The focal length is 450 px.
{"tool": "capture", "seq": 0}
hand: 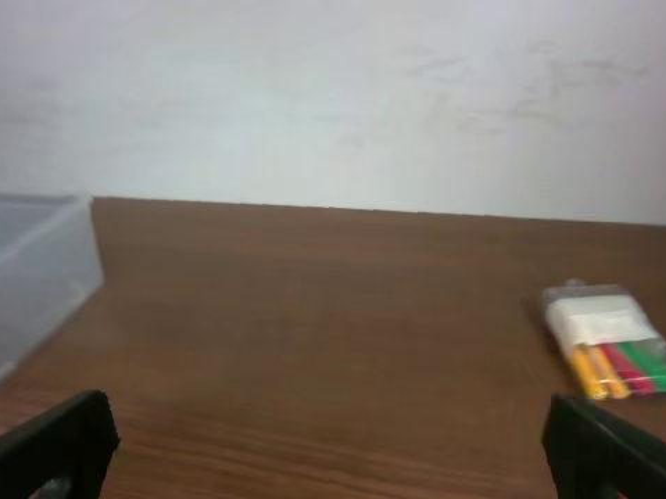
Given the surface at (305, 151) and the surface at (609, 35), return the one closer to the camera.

surface at (609, 35)

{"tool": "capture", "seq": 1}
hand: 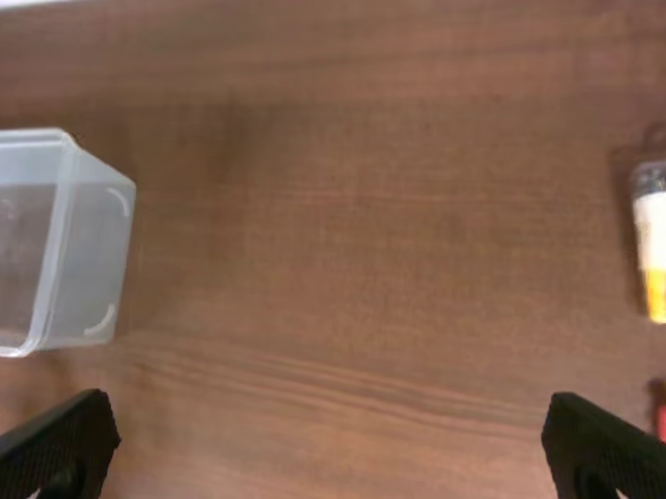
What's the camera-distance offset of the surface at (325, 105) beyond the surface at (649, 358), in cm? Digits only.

10.6

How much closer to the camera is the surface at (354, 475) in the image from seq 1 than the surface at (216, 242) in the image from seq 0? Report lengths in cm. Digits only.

20.8

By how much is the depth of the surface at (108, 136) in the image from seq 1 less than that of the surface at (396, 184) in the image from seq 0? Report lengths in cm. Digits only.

14.3

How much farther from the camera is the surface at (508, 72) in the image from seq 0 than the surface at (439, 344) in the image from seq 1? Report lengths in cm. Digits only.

18.2

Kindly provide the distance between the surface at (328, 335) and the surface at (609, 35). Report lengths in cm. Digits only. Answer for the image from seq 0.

45.0

